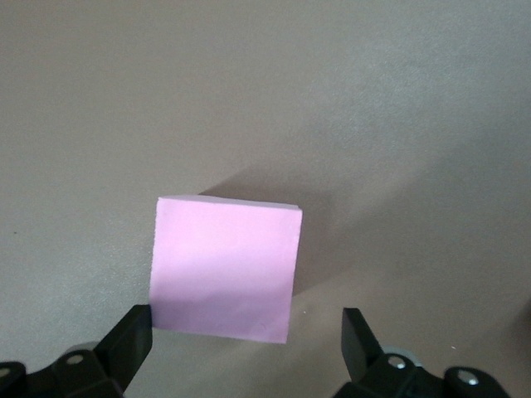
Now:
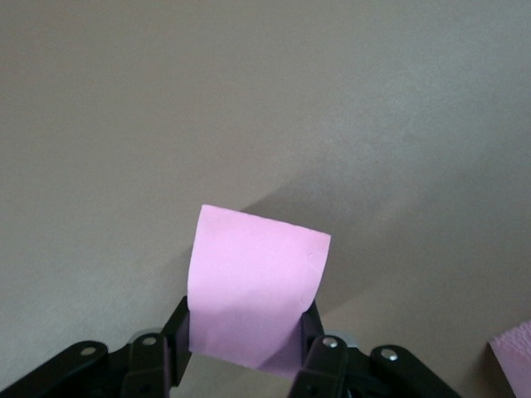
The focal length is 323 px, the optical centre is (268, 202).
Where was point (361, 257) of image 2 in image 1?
[407, 194]
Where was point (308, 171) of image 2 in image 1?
[348, 101]
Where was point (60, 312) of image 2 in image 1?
[92, 256]
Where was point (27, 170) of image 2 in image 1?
[44, 109]
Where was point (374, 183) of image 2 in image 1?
[423, 113]
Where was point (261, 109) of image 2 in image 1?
[295, 32]
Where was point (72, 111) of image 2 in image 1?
[85, 41]
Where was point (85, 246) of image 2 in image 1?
[111, 189]
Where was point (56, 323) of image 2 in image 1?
[89, 268]
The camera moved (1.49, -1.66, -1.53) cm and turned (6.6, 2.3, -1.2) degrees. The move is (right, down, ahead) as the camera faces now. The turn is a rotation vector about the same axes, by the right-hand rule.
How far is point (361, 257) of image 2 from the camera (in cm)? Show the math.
In image 1: (407, 194)
Lens distortion: small
With the camera's turn undone = (407, 194) rotated by (-6.6, -2.3, 1.2) degrees = (392, 234)
Parallax in x = 392 - 361 = 31 px
Pixels from centre = 392 - 268 = 124 px
Depth = (focal length * move right - pixels from centre * move ahead) / parallax = (323 * 1.49 - 124 * (-1.53)) / 31 = (481.27 - (-189.72)) / 31 = 670.99 / 31 = 21.6 cm
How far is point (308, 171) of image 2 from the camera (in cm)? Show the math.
In image 1: (348, 101)
Lens distortion: small
With the camera's turn undone = (348, 101) rotated by (-6.6, -2.3, 1.2) degrees = (334, 143)
Parallax in y = 143 - 171 = -28 px
Pixels from centre = 143 - 202 = -59 px
Depth = (focal length * move down - pixels from centre * move ahead) / parallax = (323 * (-1.66) - (-59) * (-1.53)) / (-28) = (-536.18 - 90.27) / (-28) = -626.45 / (-28) = 22.4 cm
